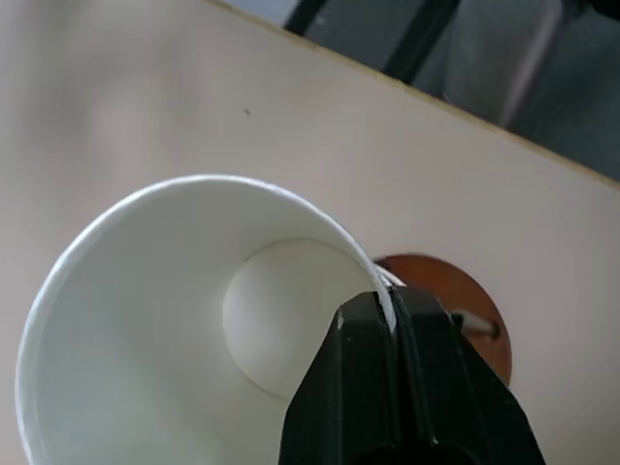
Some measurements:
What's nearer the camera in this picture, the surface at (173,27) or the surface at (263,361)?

surface at (263,361)

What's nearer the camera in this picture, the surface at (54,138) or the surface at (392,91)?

surface at (392,91)

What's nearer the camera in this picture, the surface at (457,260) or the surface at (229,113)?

surface at (457,260)

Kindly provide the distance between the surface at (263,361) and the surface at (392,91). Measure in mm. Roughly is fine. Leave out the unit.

179

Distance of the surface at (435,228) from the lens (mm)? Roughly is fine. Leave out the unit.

259

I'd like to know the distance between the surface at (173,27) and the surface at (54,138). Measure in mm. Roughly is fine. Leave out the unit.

113

